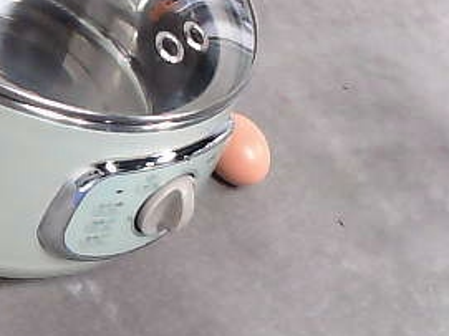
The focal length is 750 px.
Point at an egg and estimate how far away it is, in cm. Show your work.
Location: (242, 163)
Endpoints: (237, 184), (257, 126)
Size in pixels = √((257 − 237)² + (184 − 126)²) = 61 px
Actual size ≈ 4.7 cm
Depth = focal length × actual size / size in pixels = 750 × 4.7 / 61 = 57.8 cm
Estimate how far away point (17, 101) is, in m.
0.31
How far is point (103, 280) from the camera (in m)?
0.45
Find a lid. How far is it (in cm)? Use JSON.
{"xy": [88, 9], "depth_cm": 48.7}
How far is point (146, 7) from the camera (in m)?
0.47
